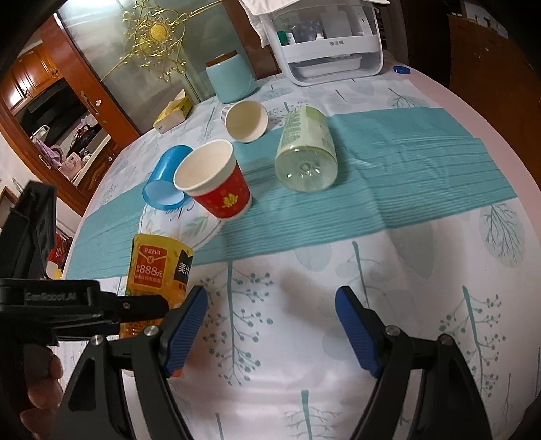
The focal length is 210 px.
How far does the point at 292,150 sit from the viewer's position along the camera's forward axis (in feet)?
0.587

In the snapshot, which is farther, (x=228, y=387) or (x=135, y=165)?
(x=135, y=165)

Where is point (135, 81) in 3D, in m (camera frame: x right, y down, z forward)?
(-0.488, -0.543, 0.468)

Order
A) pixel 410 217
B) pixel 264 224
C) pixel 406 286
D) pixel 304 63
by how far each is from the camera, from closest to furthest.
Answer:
pixel 406 286, pixel 410 217, pixel 264 224, pixel 304 63

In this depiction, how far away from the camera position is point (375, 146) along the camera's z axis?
229 millimetres

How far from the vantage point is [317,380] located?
0.423 ft

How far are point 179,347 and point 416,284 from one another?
0.579 ft

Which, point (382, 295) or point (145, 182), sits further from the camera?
point (145, 182)

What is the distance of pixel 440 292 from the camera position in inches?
5.03

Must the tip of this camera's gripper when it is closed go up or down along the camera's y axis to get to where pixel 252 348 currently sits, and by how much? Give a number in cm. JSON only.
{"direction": "down", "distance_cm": 6.3}

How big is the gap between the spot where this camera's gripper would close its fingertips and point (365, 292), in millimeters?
81

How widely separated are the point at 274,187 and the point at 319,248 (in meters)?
0.099

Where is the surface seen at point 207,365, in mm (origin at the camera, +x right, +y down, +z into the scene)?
(-60, 124, 159)

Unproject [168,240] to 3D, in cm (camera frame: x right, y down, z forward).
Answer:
(-8.5, 0.6, 15.7)

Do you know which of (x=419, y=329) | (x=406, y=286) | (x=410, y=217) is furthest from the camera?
(x=410, y=217)

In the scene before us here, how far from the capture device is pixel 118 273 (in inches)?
10.48

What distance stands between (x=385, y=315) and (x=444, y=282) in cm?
6.4

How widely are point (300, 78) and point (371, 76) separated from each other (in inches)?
6.90

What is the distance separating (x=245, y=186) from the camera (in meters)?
0.221

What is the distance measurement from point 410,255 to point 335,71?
1.436 ft

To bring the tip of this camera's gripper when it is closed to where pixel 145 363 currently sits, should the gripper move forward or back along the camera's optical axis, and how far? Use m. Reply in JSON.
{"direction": "back", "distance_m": 0.074}

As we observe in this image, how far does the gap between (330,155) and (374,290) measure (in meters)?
0.125

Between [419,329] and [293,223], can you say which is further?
[293,223]

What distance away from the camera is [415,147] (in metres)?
0.209

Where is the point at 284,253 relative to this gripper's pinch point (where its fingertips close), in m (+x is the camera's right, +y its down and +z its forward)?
(0.012, -0.018, 0.067)

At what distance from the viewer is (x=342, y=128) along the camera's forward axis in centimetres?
26.6

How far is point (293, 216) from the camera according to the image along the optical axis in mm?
215
